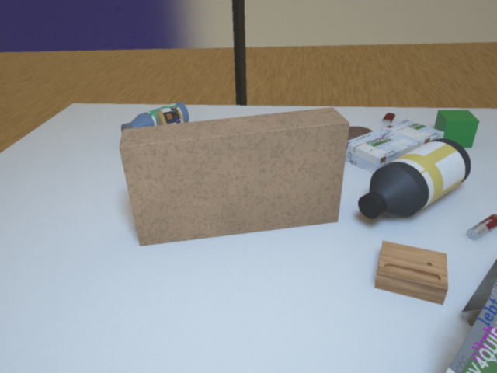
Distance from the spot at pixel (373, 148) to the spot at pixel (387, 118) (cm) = 19.1
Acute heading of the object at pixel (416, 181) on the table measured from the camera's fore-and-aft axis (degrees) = 51
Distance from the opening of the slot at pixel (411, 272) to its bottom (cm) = 0.4
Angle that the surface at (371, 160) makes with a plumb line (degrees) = 0
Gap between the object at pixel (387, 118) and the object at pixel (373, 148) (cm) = 4.9
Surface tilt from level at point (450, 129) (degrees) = 90
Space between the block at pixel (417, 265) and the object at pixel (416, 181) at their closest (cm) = 3.6
